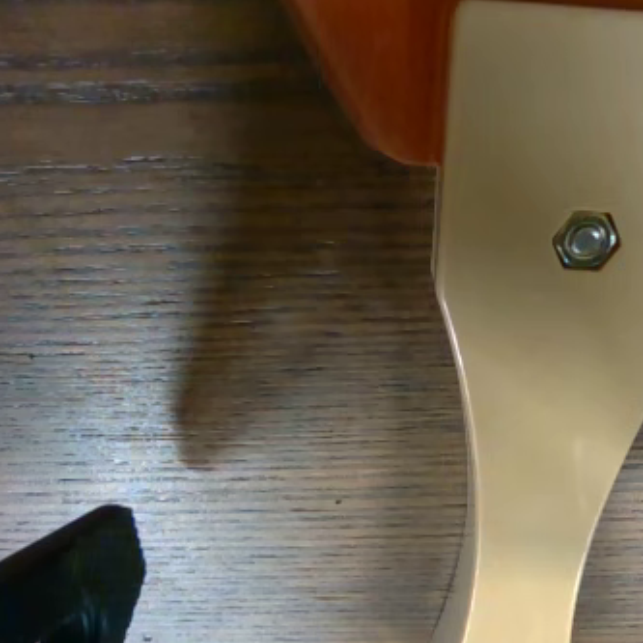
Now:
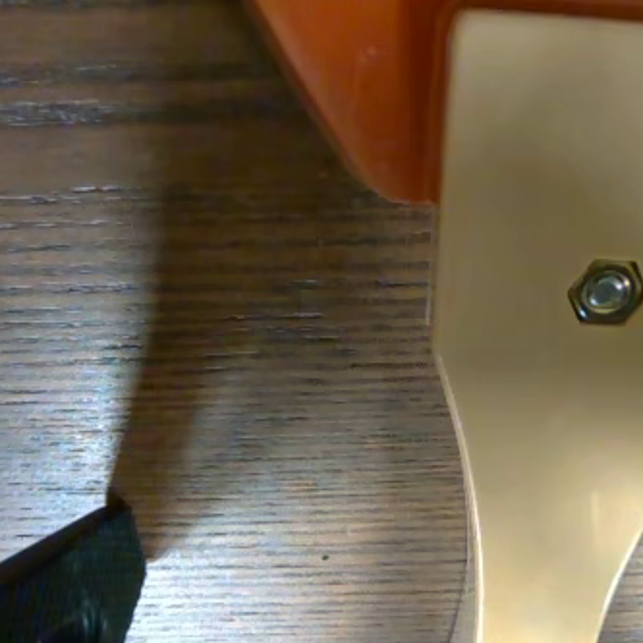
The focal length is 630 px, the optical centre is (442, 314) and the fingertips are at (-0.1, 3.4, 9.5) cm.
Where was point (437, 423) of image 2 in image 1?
[440, 373]
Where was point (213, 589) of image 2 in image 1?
[235, 533]
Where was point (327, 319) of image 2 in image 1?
[343, 276]
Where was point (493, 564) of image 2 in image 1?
[490, 508]
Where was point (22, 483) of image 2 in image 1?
[66, 430]
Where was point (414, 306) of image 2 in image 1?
[421, 264]
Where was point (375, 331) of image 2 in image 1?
[386, 287]
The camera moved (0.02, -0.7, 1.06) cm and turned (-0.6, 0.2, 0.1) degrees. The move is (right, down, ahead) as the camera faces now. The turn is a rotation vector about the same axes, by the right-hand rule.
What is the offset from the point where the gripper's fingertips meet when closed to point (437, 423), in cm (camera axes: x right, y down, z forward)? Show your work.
Same point in image 1: (440, 373)
Lens distortion: small
Without the rotation = (440, 373) rotated by (0.6, -0.2, -0.1) degrees = (438, 366)
Shift in y = 366 - 423 = -57 px
Pixels from centre = 366 - 314 = 52 px
Depth = (focal length * move down - pixels from centre * move ahead) / shift = (630 * (-0.7) - 52 * 1.06) / (-57) = (-441 - 55.12) / (-57) = -496.12 / (-57) = 8.7 cm
Right of the camera = (x - centre x) * depth / focal length = (437 - 442) * 8.7 / 630 = -0.1 cm
Down from the camera = (y - centre y) * depth / focal length = (423 - 314) * 8.7 / 630 = 1.5 cm
From the fingertips = (right, down, depth) - fingertips = (-0.1, 1.5, 8.7) - (-0.1, 3.4, 9.5) = (0.0, -1.9, -0.8) cm
Between the fingers? no
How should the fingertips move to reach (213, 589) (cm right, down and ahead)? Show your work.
Same point in image 1: (235, 533)
Lens distortion: small
Without the rotation = (235, 533) rotated by (0.6, -0.2, -0.1) degrees = (234, 526)
Shift in y = 526 - 589 = -63 px
Pixels from centre = 526 - 314 = 212 px
Depth = (focal length * move down - pixels from centre * move ahead) / shift = (630 * (-0.7) - 212 * 1.06) / (-63) = (-441 - 224.72) / (-63) = -665.72 / (-63) = 10.6 cm
Right of the camera = (x - centre x) * depth / focal length = (213 - 442) * 10.6 / 630 = -3.9 cm
Down from the camera = (y - centre y) * depth / focal length = (589 - 314) * 10.6 / 630 = 4.6 cm
From the fingertips = (right, down, depth) - fingertips = (-3.9, 4.6, 10.6) - (-0.1, 3.4, 9.5) = (-3.8, 1.2, 1.1) cm
Between the fingers? maybe
